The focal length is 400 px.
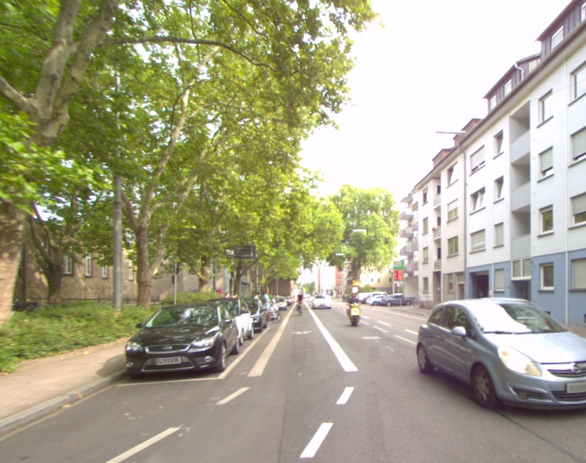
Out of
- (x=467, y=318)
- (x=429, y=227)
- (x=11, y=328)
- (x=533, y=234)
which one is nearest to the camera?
(x=467, y=318)

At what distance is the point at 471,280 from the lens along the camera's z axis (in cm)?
2678

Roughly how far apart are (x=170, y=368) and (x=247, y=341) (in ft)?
23.7

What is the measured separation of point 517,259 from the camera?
20.3 metres

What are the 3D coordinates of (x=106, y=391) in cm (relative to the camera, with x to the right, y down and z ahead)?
(-333, 302, 815)

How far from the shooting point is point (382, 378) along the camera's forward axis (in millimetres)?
7478

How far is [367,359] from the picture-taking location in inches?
381

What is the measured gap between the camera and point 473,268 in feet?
85.8

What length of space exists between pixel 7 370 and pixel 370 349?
8.09 m

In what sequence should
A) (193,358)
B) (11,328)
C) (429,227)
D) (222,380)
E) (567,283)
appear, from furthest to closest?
(429,227)
(567,283)
(11,328)
(222,380)
(193,358)

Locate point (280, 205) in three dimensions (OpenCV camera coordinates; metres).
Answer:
(-0.44, -1.60, 28.64)

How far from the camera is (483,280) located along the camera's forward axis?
87.8 feet

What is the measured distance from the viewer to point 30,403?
709 cm

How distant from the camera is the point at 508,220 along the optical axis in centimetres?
2157

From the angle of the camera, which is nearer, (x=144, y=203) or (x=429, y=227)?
(x=144, y=203)

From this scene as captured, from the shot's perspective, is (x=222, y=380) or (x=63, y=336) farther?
(x=63, y=336)

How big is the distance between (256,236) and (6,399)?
33.1 m

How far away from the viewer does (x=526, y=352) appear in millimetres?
4869

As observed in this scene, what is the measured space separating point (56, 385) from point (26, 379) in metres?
1.04

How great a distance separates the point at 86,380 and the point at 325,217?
118 feet

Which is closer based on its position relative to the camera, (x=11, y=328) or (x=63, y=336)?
(x=11, y=328)

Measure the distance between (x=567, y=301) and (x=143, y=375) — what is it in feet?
54.8

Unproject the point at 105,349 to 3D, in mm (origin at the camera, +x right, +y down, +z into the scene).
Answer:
(-5170, 3499, 12863)
